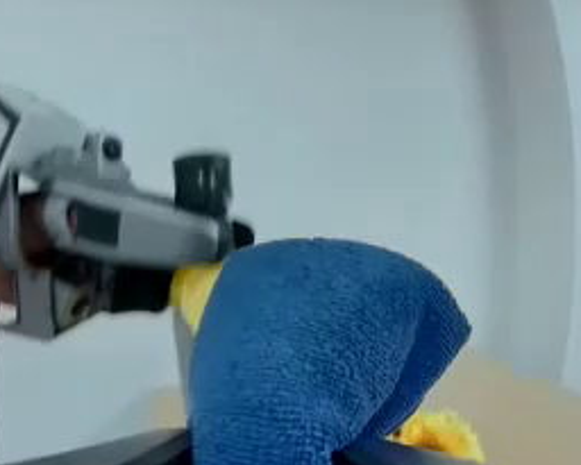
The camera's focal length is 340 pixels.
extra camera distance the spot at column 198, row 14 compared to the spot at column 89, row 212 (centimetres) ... 57.9
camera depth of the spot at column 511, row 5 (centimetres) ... 108.8
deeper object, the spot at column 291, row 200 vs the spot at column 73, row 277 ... spot at column 291, row 200
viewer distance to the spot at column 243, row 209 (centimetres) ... 78.9
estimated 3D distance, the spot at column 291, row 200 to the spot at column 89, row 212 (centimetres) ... 68.7
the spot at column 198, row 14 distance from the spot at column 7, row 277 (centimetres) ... 78.2
